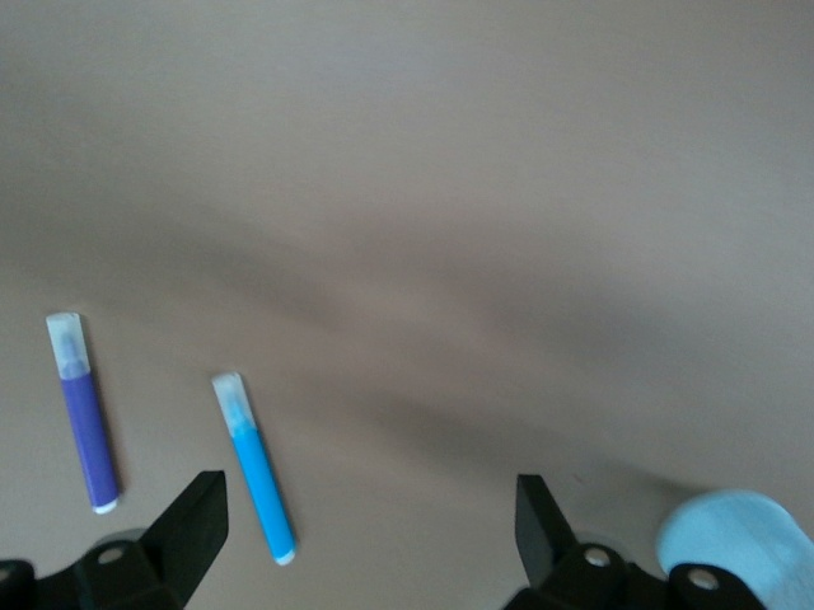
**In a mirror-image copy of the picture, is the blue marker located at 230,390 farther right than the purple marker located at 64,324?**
no

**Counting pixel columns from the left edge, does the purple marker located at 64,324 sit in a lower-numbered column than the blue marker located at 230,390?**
yes

